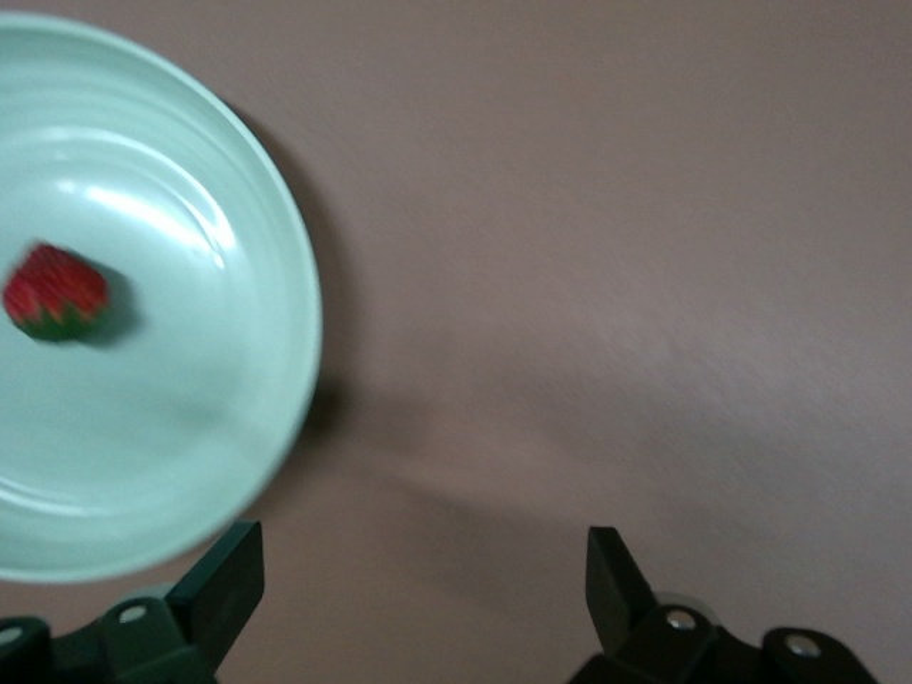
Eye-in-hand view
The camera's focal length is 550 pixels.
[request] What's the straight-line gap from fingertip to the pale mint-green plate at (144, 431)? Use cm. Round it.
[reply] 13 cm
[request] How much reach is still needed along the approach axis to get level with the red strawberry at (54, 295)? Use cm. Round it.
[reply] 3 cm
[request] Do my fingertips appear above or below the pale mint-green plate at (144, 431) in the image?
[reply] below
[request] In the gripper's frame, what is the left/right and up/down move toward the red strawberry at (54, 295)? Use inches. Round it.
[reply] 5 in to the left, 3 in up
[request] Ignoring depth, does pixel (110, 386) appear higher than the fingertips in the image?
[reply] yes
